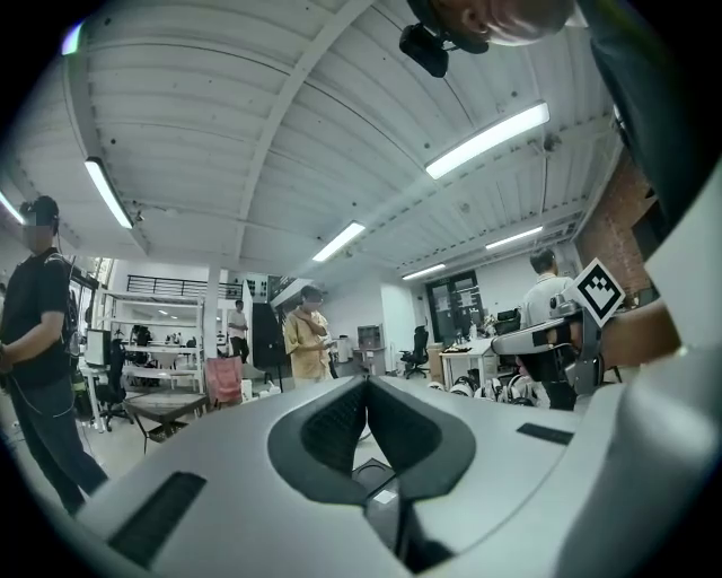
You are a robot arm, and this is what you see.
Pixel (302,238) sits 2.722 metres from the camera.
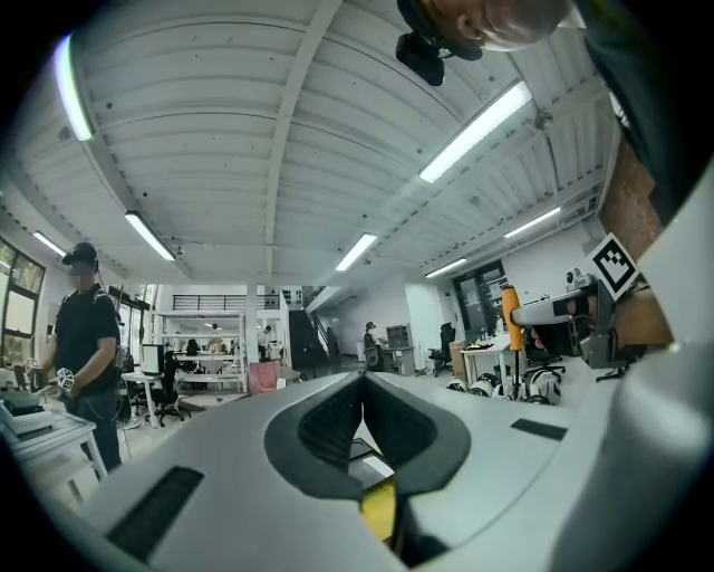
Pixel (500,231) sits 3.108 metres from the camera.
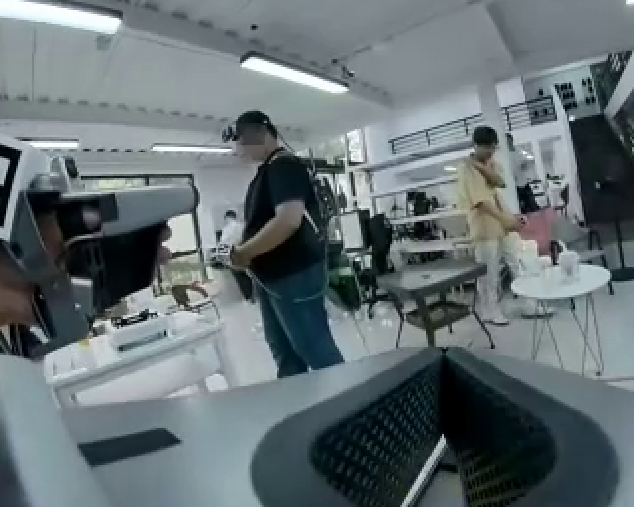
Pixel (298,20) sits 2.443 metres from the camera.
